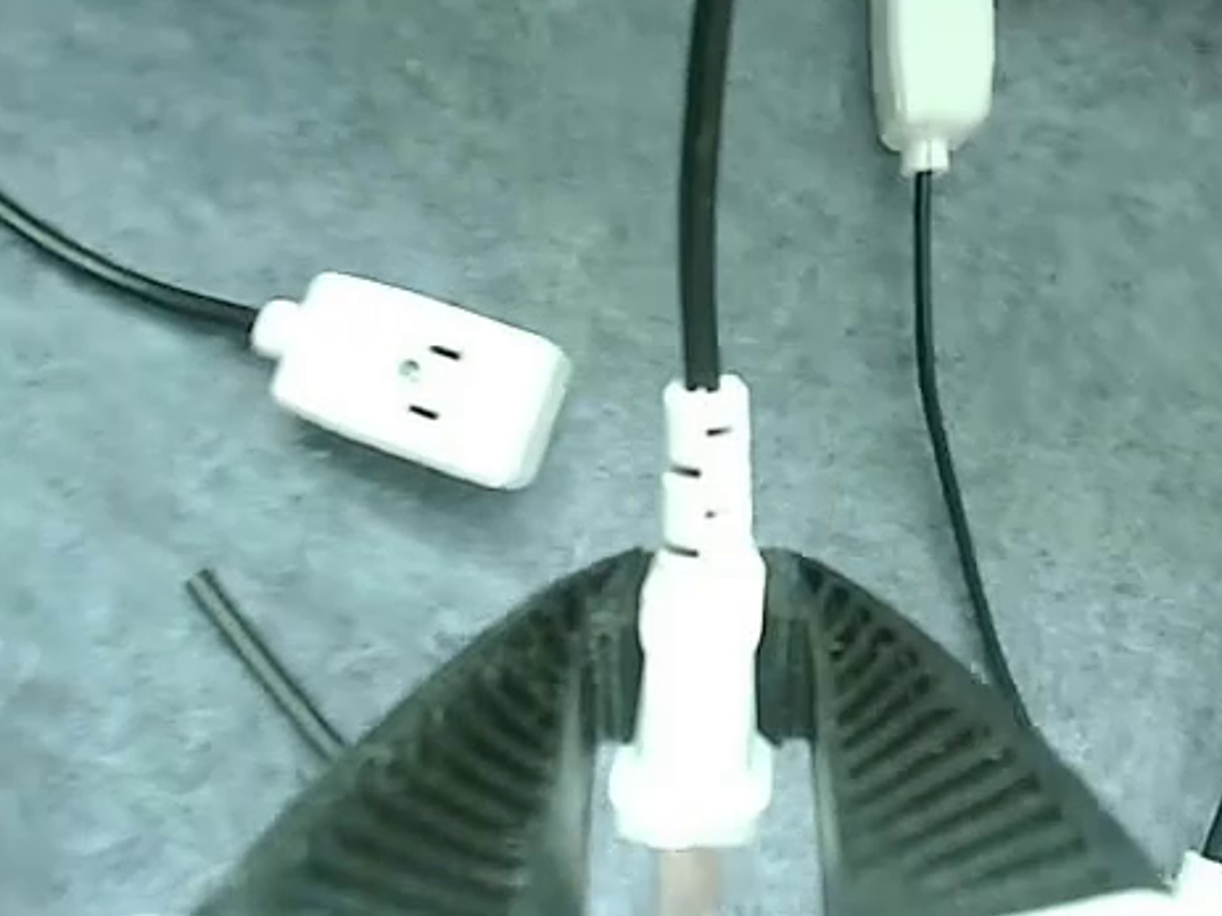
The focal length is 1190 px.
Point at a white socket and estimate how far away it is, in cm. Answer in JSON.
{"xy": [415, 376], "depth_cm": 22.5}
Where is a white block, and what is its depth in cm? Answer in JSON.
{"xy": [930, 9], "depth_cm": 23.6}
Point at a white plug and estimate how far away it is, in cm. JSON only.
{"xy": [687, 687], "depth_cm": 11.1}
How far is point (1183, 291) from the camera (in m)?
0.271
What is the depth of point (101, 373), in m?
0.238
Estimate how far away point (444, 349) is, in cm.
22.6
